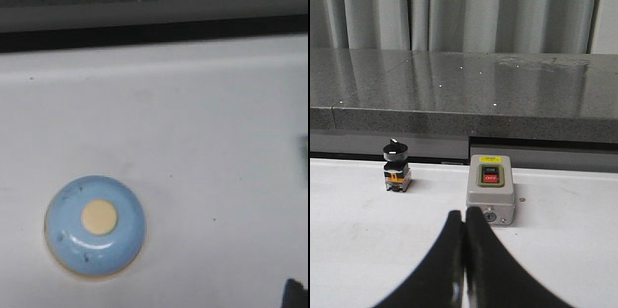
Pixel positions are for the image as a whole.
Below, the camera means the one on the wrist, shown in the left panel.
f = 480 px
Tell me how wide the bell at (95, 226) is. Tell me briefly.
I'd put it at 0.059 meters.
